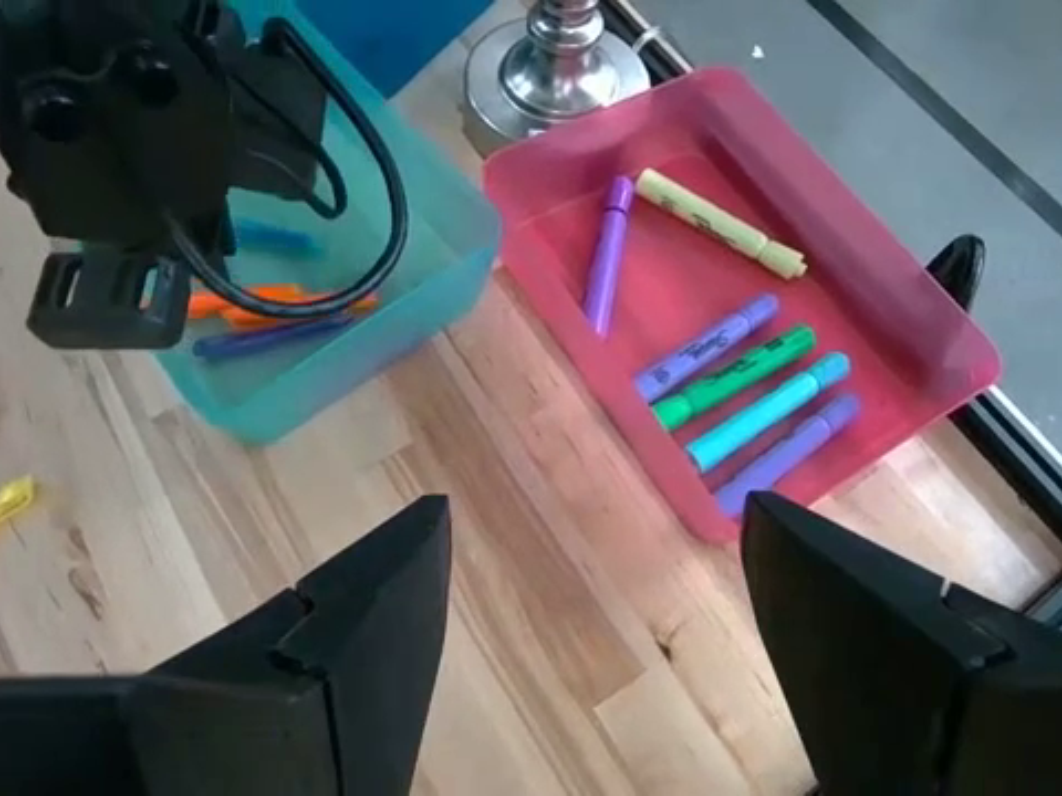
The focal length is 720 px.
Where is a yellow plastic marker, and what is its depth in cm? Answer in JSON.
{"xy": [660, 189], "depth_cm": 46.3}
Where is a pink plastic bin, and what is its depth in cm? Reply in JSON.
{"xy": [698, 131], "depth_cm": 48.2}
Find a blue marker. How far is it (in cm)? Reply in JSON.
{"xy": [724, 441], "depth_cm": 39.4}
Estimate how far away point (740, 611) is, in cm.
37.5
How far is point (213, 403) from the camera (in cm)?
39.3
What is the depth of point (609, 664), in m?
0.36
